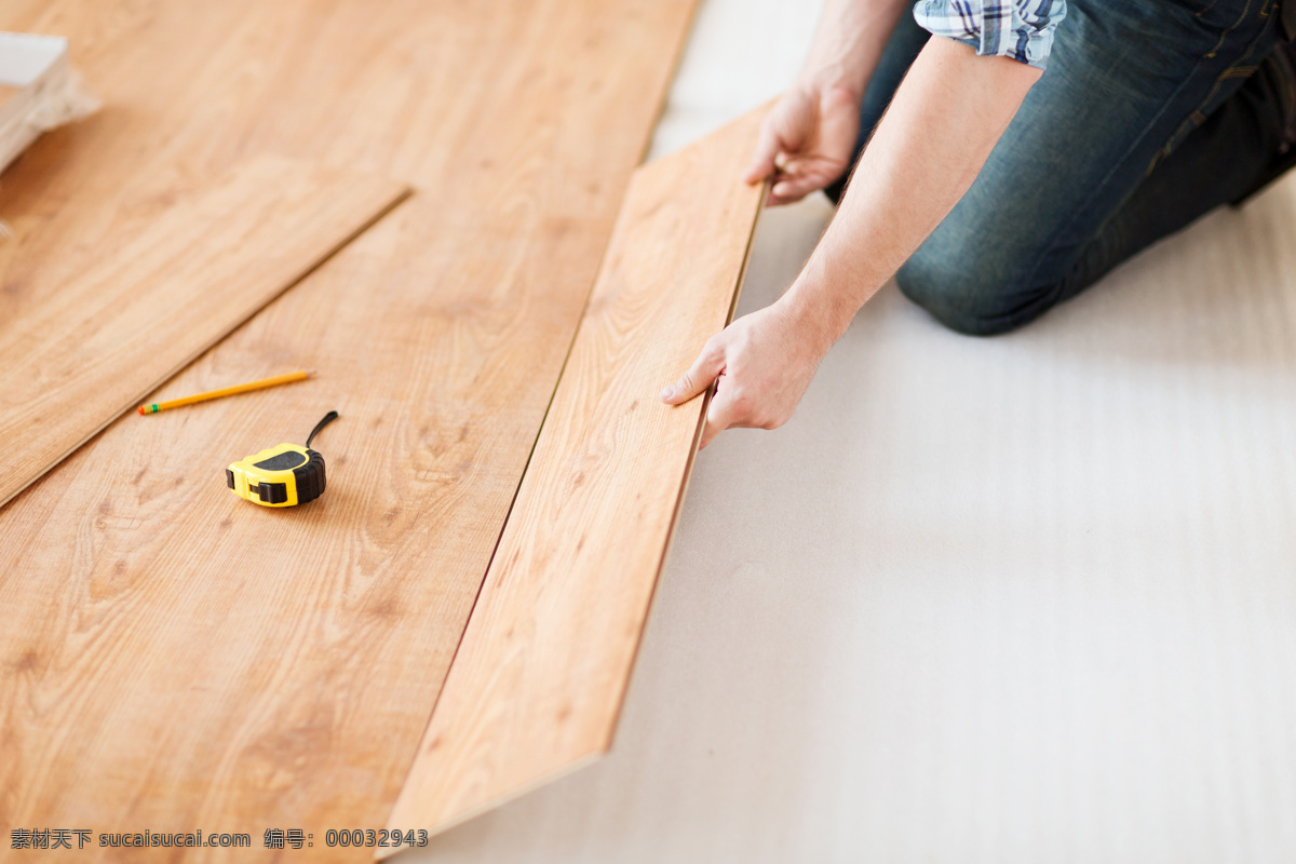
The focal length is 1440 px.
* **est. length of the tape measure located at (281, 473):** 0.08 metres
* **max dimension of the yellow pencil located at (227, 391):** 0.17 metres
* **viewer distance to the wooden plank located at (592, 498):** 1.21 metres
